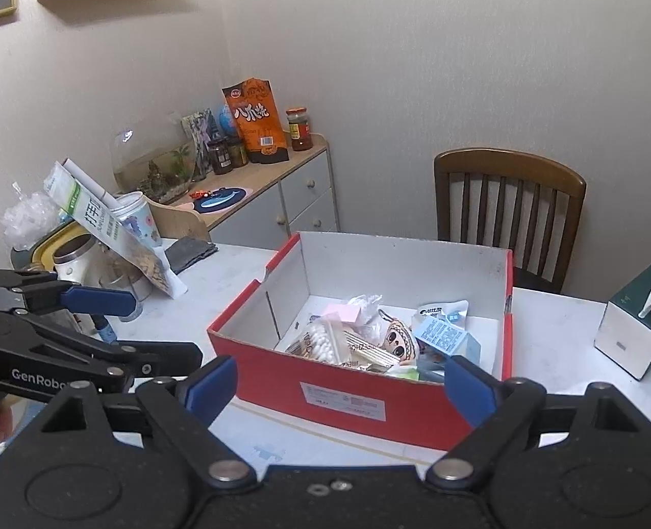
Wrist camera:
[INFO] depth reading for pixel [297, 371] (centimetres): 32.6
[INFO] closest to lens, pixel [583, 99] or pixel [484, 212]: pixel [583, 99]
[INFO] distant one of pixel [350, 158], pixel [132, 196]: pixel [350, 158]
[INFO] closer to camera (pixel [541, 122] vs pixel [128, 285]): pixel [128, 285]
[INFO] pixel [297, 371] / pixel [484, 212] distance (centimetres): 96.0
